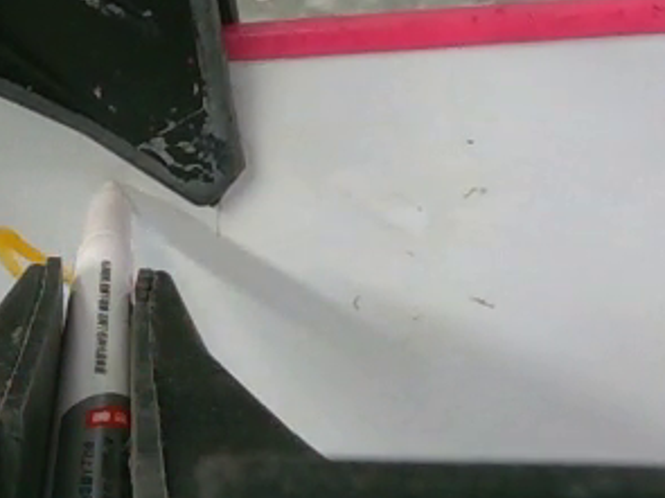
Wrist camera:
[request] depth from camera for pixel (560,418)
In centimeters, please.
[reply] 21.2
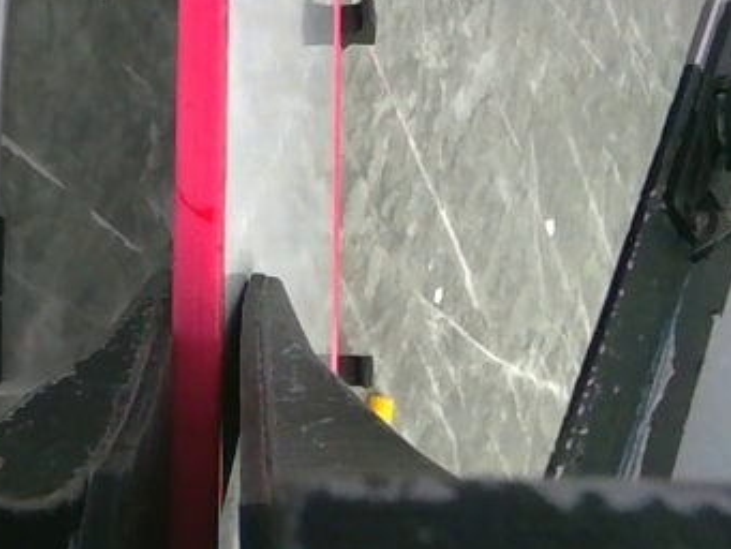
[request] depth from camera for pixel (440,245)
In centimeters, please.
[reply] 47.5
